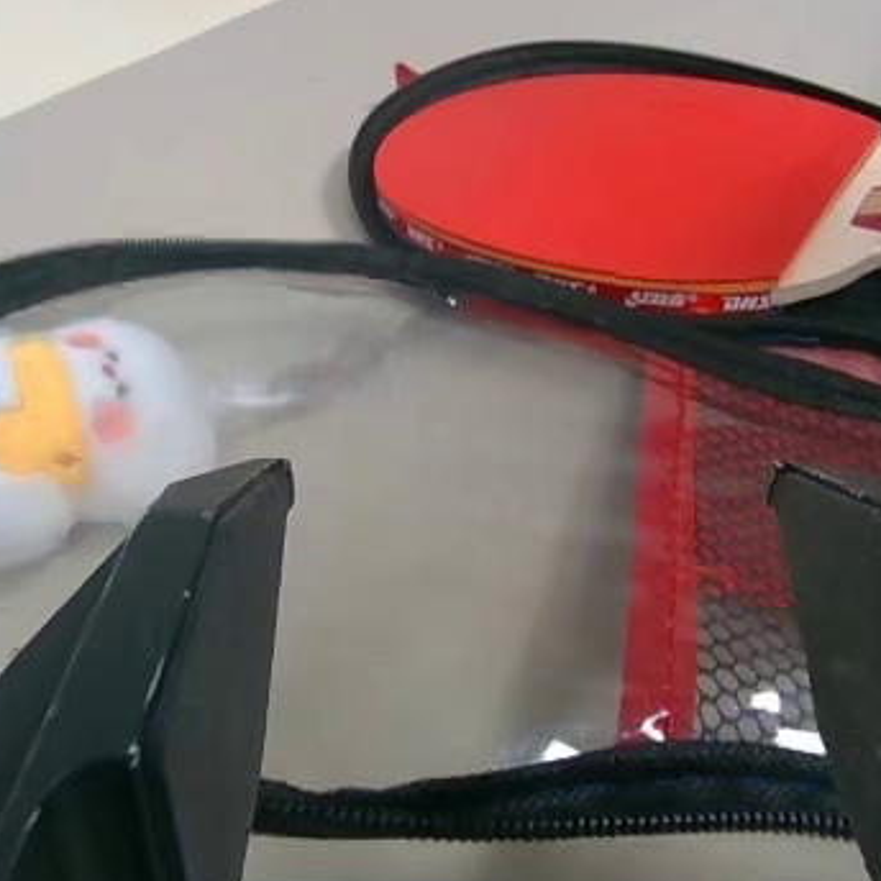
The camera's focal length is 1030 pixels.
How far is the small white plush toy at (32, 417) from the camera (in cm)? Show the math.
True size ≈ 3.9 cm
Endpoints: (0, 331), (73, 525)
Size in the image = √((73 − 0)² + (525 − 331)²) = 207 px
Distance from the camera = focal length × true size / size in the image = 1030 × 3.9 / 207 = 19.4 cm
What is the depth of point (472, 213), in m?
0.273
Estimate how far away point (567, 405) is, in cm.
24.1
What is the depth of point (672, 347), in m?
0.236
